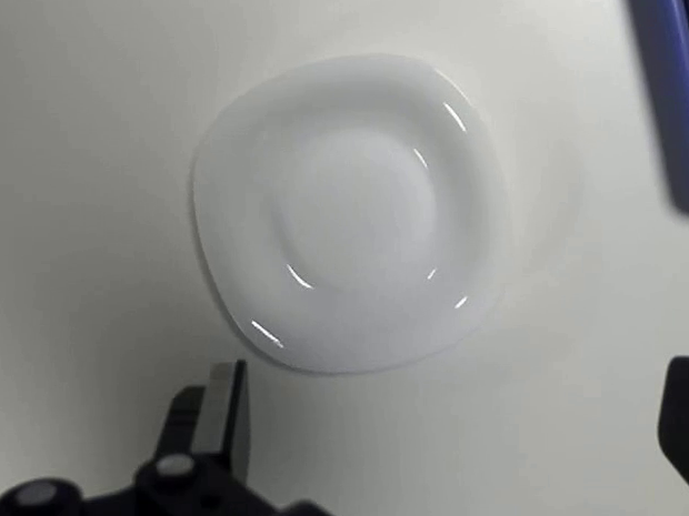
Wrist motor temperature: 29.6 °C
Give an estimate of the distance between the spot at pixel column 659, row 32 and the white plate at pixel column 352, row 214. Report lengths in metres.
0.23 m
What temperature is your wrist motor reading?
29.6 °C
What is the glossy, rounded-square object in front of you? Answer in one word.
Plate
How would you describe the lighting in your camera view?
The lighting is soft and somewhat dim, with a few small bright reflections.
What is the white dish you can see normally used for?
Serving or holding food
